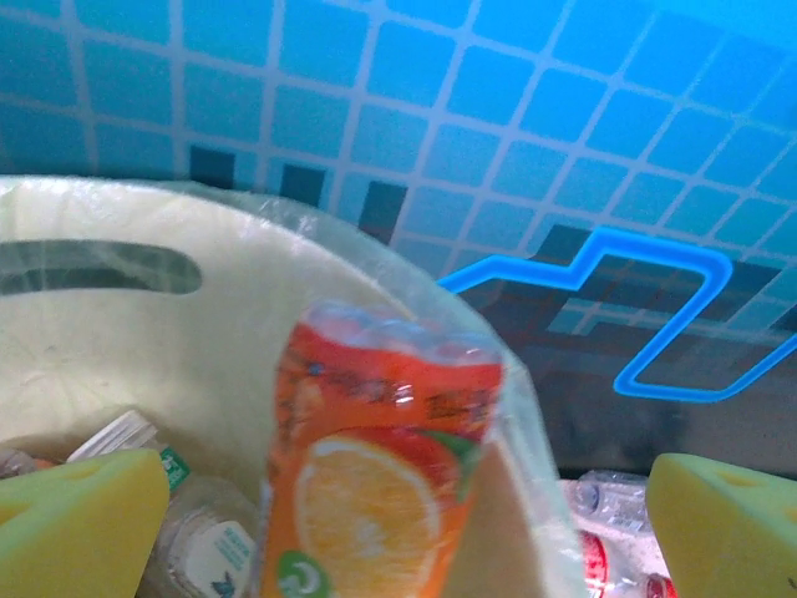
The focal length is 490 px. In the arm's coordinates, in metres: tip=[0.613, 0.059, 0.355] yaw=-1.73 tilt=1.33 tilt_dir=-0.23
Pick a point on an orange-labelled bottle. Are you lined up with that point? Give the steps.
Orange-labelled bottle: pixel (374, 461)
Spot straight below the gripper: (365, 540)
Error right in the image ≈ -0.003 m
Error up in the image ≈ 0.012 m
Image right, in the arm's axes = (cos(yaw), sin(yaw)) = (cos(-1.73), sin(-1.73)) = (-0.159, -0.987)
Image up, in the arm's axes = (-sin(yaw), cos(yaw)) = (0.987, -0.159)
Move = error right × image right + error up × image up = -0.003 × (-0.159, -0.987) + 0.012 × (0.987, -0.159) = (0.012, 0.001) m
Target = tip + move = (0.613, 0.059) + (0.012, 0.001) = (0.625, 0.060) m
Length of the move = √(0.012² + 0.001²) = 0.012 m
Lined up (within 0.02 m)? 0.012 < 0.02, so yes
